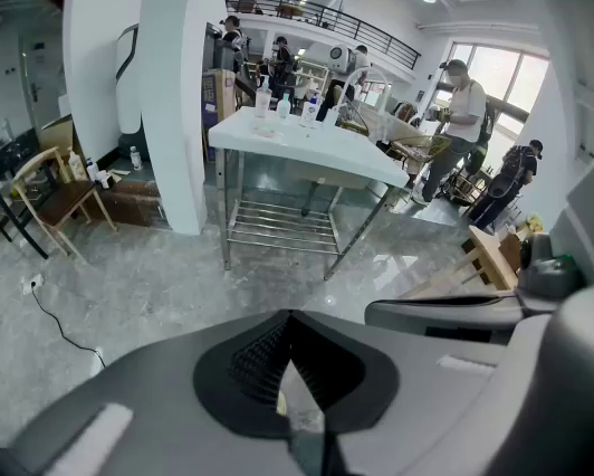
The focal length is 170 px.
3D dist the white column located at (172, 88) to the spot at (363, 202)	146.8 cm.
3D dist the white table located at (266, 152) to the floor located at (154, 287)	100.1 cm.
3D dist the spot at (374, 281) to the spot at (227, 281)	110.9 cm.
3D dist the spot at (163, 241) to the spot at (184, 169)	59.4 cm.
